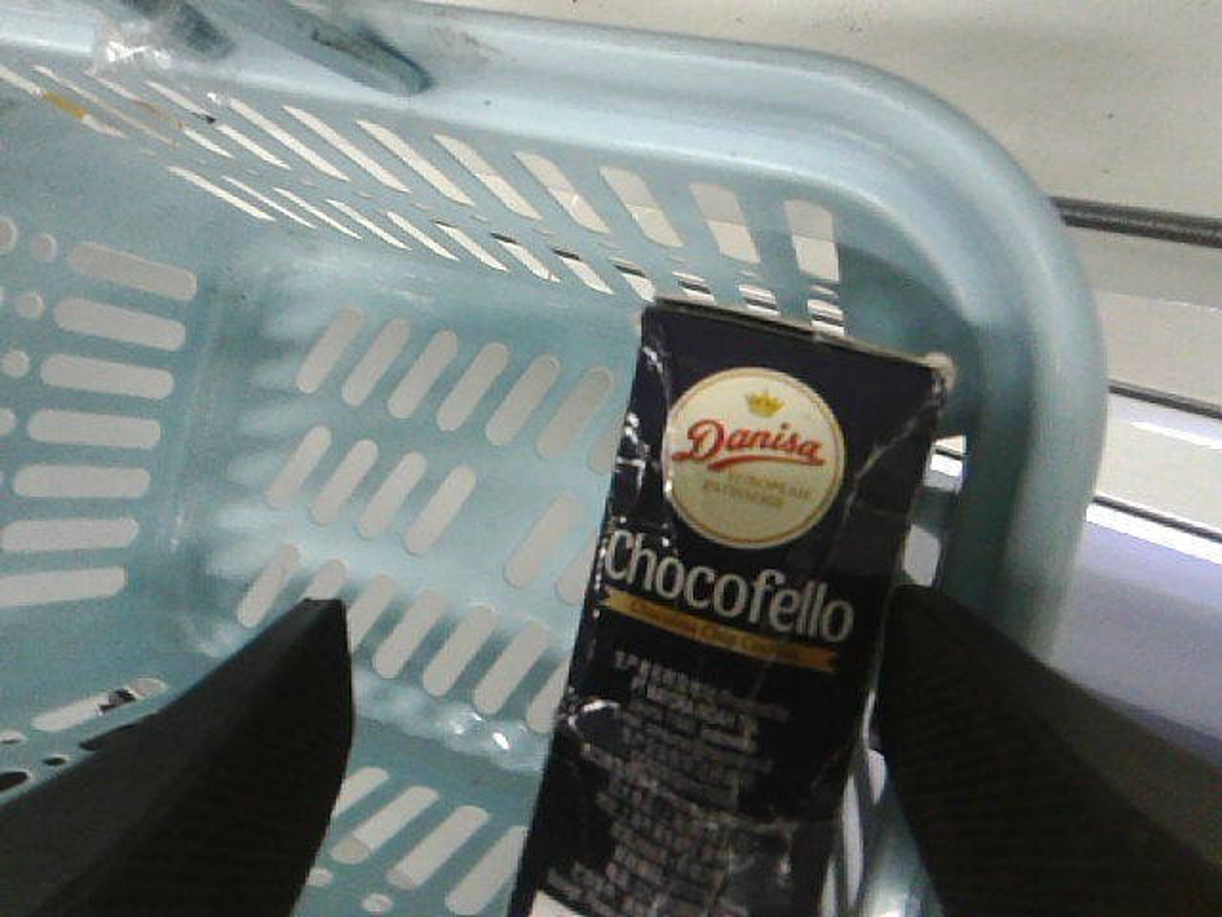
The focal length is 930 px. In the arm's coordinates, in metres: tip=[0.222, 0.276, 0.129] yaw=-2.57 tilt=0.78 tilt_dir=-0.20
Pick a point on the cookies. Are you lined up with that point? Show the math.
Cookies: pixel (736, 631)
Spot straight below the gripper: (612, 662)
Error right in the picture ~ 0.017 m
Error up in the picture ~ 0.004 m
Picture right, in the arm's axes = (cos(yaw), sin(yaw)) = (cos(-2.57), sin(-2.57)) = (-0.841, -0.541)
Picture up, in the arm's axes = (-sin(yaw), cos(yaw)) = (0.541, -0.841)
Move = error right * picture right + error up * picture up = 0.017 * (-0.841, -0.541) + 0.004 * (0.541, -0.841) = (-0.012, -0.013) m
Target = tip + move = (0.222, 0.276) + (-0.012, -0.013) = (0.210, 0.263) m
Length of the move = sqrt((-0.012)**2 + (-0.013)**2) = 0.018 m
Lined up (within 0.02 m)? 0.018 < 0.02, so yes
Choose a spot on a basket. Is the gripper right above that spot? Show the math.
Basket: pixel (287, 383)
Spot straight below the gripper: (612, 662)
Error right in the picture ~ -0.201 m
Error up in the picture ~ 0.072 m
Picture right, in the arm's axes = (cos(yaw), sin(yaw)) = (cos(-2.57), sin(-2.57)) = (-0.841, -0.541)
Picture up, in the arm's axes = (-sin(yaw), cos(yaw)) = (0.541, -0.841)
Move = error right * picture right + error up * picture up = -0.201 * (-0.841, -0.541) + 0.072 * (0.541, -0.841) = (0.208, 0.048) m
Target = tip + move = (0.222, 0.276) + (0.208, 0.048) = (0.430, 0.324) m
Length of the move = sqrt(0.208**2 + 0.048**2) = 0.213 m
Lined up (within 0.02 m)? 0.213 >= 0.02, so no
